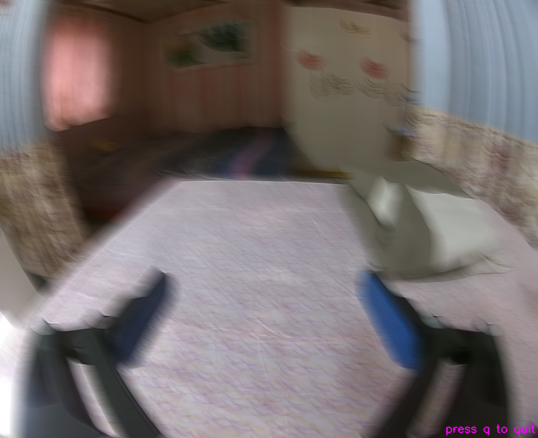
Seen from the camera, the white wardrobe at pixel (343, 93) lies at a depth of 2.36 m.
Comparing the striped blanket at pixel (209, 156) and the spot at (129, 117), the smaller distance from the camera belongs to the striped blanket at pixel (209, 156).
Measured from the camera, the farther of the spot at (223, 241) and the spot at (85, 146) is the spot at (85, 146).
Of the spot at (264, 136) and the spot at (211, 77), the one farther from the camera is the spot at (211, 77).
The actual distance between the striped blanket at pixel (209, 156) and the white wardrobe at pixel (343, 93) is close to 1.84 m.
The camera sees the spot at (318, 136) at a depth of 2.67 m.
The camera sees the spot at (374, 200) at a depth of 0.38 m.
